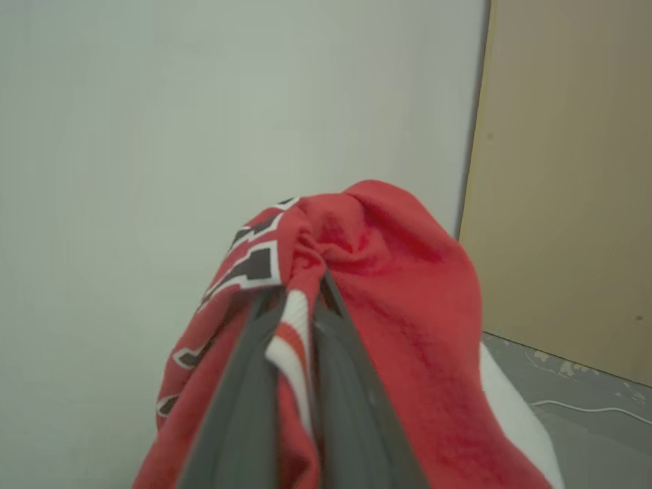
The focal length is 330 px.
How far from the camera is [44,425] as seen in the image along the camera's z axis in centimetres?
32.8

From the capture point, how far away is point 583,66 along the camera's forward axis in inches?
34.61

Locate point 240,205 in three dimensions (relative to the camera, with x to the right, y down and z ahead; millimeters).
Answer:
(-138, -64, 519)

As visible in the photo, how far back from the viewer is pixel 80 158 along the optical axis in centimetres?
32.9

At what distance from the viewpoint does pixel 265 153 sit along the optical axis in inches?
21.19

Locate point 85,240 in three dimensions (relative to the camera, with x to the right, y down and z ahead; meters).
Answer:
(-0.278, -0.006, 0.344)

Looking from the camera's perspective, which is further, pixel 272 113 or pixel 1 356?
pixel 272 113

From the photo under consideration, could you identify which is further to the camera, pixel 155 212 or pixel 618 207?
pixel 618 207

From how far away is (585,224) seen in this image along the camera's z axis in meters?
0.946

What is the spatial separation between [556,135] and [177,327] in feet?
3.442

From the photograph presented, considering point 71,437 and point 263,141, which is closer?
point 71,437

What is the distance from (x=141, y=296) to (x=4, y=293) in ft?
0.485

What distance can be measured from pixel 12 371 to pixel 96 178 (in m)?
0.232

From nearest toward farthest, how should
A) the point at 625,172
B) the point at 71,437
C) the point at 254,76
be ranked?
the point at 71,437 < the point at 254,76 < the point at 625,172

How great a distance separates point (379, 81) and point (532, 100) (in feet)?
1.660

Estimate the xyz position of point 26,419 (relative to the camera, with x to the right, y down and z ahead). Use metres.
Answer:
(-0.340, 0.201, 0.313)

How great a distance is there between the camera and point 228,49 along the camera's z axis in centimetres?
44.9

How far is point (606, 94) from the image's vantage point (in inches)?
34.39

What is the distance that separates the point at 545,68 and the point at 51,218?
1.141 m

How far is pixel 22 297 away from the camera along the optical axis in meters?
0.299

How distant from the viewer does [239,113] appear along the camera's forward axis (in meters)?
0.486

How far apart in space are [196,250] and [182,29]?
0.289 meters

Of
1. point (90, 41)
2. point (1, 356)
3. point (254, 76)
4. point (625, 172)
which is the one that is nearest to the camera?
point (1, 356)
